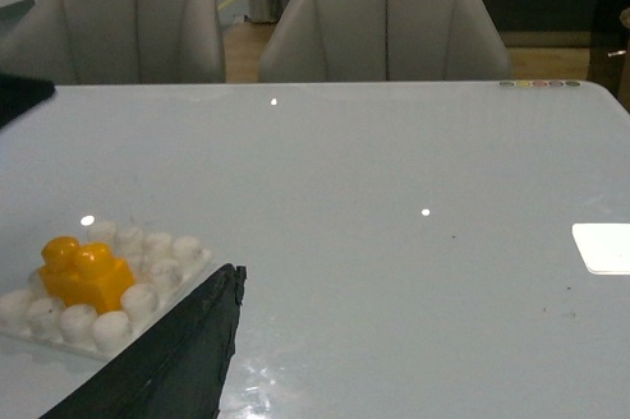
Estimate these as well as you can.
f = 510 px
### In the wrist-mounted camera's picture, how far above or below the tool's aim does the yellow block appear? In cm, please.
down by 21.2 centimetres

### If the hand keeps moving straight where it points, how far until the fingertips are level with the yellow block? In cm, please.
22.6 centimetres

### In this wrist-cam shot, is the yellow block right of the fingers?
nope

